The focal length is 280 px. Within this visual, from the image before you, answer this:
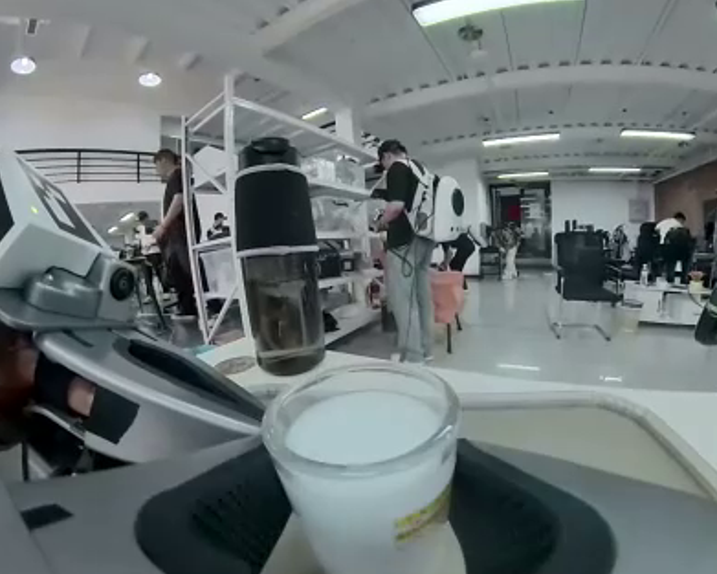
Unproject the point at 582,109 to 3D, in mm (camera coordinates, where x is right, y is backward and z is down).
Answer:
(3374, -3154, -2809)

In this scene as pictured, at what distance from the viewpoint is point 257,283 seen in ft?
0.931

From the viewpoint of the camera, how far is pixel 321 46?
2370 mm

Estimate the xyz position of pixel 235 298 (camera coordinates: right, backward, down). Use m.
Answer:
(-0.836, -1.818, 0.069)

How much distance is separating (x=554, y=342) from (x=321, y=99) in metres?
3.630

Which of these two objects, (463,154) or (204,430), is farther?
(463,154)

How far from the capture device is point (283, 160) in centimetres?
27.3

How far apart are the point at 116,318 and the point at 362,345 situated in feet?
8.170

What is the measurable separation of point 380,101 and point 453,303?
10.055 feet

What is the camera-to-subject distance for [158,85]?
592.0 cm

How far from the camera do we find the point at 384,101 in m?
3.538

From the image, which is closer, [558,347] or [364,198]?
[558,347]

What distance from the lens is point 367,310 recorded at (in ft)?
10.446

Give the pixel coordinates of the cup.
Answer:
(362, 472)

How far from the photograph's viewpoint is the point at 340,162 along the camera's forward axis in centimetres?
249.4

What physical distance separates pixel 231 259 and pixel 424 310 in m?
1.376

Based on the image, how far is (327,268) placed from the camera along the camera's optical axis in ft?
8.519

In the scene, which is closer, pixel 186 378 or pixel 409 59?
pixel 186 378
